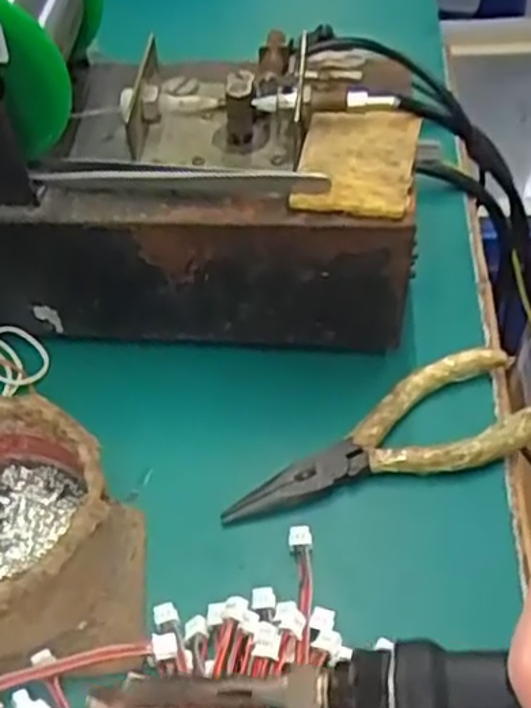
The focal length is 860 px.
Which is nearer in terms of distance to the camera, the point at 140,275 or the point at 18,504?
the point at 18,504

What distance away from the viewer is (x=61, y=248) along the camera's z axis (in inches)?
13.21

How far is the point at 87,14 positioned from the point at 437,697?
1.010ft

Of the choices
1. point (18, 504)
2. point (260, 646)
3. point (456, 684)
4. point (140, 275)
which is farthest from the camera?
point (140, 275)

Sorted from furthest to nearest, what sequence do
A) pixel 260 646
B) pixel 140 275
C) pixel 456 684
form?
pixel 140 275 > pixel 260 646 > pixel 456 684

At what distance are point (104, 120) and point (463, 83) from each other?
894 millimetres

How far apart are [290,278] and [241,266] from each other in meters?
0.02

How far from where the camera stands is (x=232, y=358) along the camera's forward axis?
1.224 ft

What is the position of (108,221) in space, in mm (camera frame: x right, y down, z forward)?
(-59, -50, 325)

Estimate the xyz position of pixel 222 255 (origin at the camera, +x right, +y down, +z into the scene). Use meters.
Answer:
(-0.017, -0.037, 0.332)

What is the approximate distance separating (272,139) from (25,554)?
0.611ft

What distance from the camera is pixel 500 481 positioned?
1.085 feet

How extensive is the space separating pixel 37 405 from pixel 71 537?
57 millimetres

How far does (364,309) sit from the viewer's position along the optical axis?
35.1cm

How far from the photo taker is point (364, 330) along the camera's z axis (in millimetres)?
361

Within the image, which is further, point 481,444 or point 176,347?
point 176,347

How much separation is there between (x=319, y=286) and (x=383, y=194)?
0.04 m

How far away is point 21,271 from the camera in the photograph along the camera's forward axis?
1.134ft

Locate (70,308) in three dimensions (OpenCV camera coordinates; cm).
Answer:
(-8.2, -1.9, 36.0)

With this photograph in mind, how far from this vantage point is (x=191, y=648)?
27.7 centimetres

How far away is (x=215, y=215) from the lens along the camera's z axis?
325mm

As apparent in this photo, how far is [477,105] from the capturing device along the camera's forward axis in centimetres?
116.1

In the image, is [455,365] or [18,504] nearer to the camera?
[18,504]
